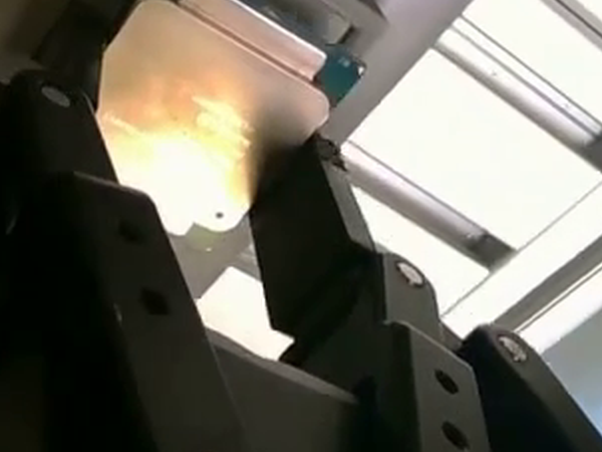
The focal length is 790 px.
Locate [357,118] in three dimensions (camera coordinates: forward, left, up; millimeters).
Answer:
(187, -13, 25)

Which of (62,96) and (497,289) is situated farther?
(497,289)

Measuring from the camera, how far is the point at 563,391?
0.116m

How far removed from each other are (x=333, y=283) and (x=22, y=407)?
0.221ft

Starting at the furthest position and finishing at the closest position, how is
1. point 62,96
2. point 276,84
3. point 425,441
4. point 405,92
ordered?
point 405,92
point 276,84
point 62,96
point 425,441

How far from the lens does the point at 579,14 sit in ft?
0.618

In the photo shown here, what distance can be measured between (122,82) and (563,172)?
0.128m

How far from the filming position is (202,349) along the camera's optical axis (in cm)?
7.7

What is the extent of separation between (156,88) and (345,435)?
0.234 ft

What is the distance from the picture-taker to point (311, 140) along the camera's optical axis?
15.0cm

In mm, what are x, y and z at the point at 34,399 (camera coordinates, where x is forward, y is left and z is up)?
(73, 25, -16)

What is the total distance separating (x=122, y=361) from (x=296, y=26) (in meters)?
0.083

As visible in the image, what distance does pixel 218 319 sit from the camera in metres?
0.231

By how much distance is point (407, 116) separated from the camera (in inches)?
7.79

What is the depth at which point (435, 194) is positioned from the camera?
0.703 feet

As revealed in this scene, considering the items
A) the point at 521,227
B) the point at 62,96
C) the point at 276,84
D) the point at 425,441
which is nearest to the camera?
the point at 425,441

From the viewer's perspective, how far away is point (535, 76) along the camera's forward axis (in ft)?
0.646

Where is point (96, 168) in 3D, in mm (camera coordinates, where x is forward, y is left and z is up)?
(97, 26, 7)

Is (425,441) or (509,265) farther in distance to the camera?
(509,265)

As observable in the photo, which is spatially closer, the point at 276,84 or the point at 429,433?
the point at 429,433

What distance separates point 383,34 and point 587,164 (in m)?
0.074

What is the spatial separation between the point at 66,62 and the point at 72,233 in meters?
0.053

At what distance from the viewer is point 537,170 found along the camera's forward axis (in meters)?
0.214
